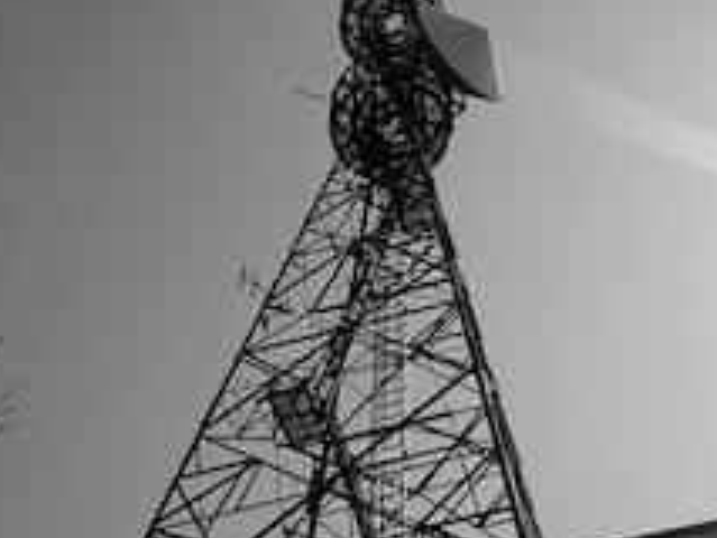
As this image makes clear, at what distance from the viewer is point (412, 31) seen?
1608cm

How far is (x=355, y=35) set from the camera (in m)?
16.4

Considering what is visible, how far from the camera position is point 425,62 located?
1573cm

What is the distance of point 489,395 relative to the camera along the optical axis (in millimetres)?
11701

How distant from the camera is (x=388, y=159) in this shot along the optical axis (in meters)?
15.8

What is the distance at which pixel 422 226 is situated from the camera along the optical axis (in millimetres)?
15033

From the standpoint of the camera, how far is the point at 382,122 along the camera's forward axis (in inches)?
624

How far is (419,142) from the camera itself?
15.7 m

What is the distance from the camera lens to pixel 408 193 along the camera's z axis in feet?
50.7
